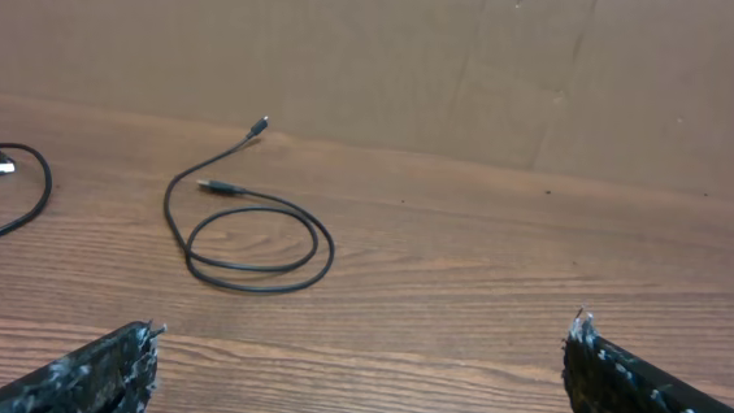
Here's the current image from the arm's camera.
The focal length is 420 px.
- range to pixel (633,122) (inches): 24.4
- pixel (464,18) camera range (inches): 21.4
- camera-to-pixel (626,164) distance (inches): 25.7
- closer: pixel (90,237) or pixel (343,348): pixel (343,348)
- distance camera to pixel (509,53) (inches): 22.3
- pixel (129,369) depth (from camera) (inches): 3.4
